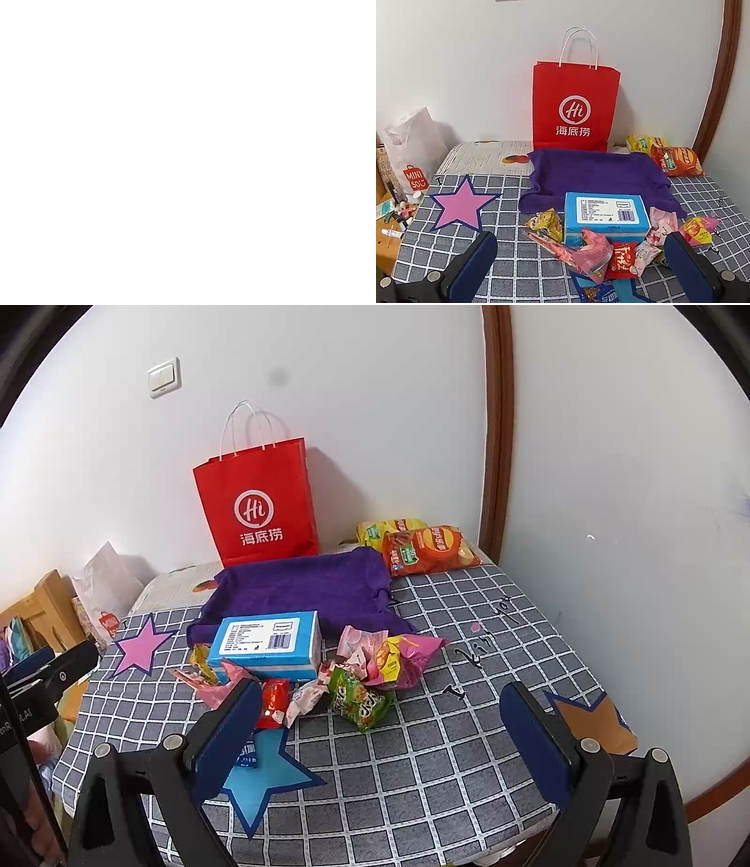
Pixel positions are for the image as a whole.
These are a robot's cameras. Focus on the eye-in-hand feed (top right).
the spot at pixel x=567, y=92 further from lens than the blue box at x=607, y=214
yes

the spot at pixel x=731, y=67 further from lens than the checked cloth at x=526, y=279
yes

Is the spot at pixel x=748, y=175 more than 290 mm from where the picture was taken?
yes

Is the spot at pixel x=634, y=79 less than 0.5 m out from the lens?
no

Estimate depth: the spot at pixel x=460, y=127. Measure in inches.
25.7 in or so.

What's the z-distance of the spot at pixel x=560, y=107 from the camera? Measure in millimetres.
The camera is 531 mm from the spot at pixel x=560, y=107.

